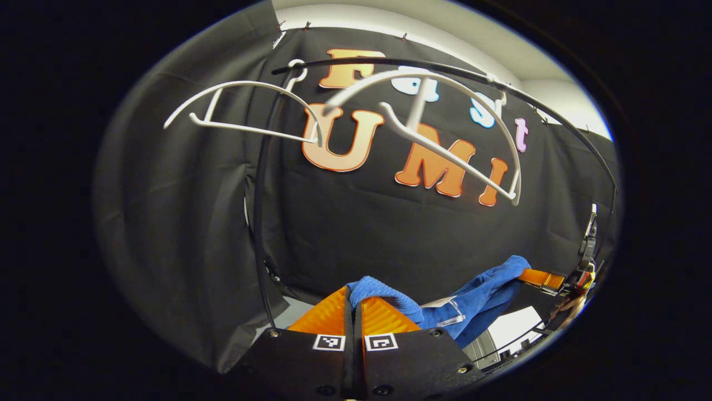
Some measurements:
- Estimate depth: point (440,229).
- 31.4 inches
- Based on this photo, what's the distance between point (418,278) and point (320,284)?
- 22.7 inches
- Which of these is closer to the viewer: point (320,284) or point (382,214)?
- point (382,214)
